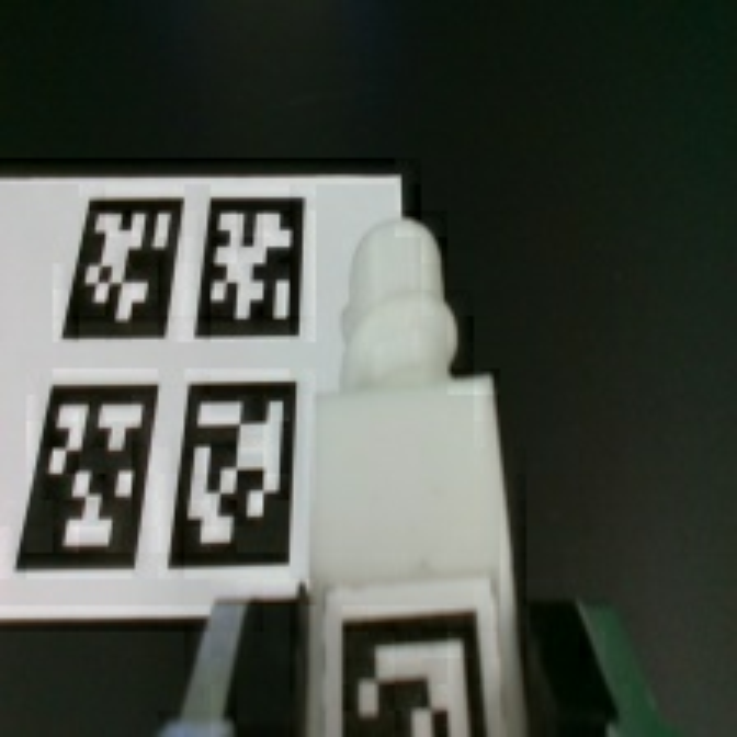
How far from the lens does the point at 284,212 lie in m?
0.260

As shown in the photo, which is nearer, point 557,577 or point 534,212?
point 557,577

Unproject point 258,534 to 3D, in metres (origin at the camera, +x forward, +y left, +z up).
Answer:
(0.209, 0.046, -0.039)

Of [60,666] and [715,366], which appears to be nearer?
[60,666]

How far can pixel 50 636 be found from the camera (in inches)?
7.72

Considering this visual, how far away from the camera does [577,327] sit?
0.239 m

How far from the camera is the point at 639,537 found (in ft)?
0.686

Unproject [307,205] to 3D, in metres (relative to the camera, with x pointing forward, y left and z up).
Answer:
(0.261, 0.033, 0.045)

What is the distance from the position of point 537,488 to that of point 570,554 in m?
0.019

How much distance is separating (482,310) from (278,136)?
0.393 feet

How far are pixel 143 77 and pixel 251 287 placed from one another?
0.108 m

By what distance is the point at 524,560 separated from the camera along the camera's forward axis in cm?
20.6

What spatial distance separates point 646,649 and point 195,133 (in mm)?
249

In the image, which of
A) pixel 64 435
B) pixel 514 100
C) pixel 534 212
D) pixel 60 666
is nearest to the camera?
pixel 60 666

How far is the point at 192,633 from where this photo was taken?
19.7 centimetres

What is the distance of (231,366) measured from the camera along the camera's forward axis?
0.762 feet

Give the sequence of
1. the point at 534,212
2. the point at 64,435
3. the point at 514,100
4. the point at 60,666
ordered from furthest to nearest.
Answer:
the point at 514,100 → the point at 534,212 → the point at 64,435 → the point at 60,666

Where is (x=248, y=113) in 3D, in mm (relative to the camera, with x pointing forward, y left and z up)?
(281, 68, 76)

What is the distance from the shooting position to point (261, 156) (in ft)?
0.892

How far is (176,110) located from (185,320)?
8.1 cm

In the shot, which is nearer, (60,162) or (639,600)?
(639,600)

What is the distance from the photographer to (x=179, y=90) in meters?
0.287

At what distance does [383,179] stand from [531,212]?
75mm
